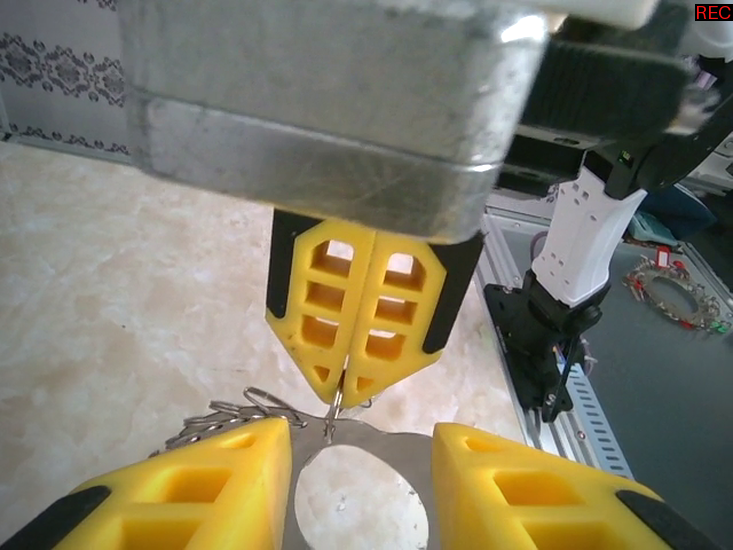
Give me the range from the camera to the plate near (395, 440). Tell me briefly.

Around 16.0 cm.

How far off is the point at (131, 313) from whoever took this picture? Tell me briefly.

Roughly 47.6 cm.

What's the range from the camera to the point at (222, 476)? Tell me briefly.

7.1 cm or so.

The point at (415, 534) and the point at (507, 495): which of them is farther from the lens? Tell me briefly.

Farther: the point at (415, 534)

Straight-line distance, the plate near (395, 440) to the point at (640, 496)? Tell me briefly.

10.4 cm

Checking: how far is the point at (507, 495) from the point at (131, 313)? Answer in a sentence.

My estimate is 48.4 cm.

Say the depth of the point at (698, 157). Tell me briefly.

Estimated at 28.4 cm.

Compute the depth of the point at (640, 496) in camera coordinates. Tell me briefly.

Estimated at 6.3 cm.

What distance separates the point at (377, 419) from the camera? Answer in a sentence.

It's 47.2 cm away.

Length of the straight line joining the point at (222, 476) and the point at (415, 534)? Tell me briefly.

approx 39.3 cm

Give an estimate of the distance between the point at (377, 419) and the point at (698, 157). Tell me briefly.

35.3 cm

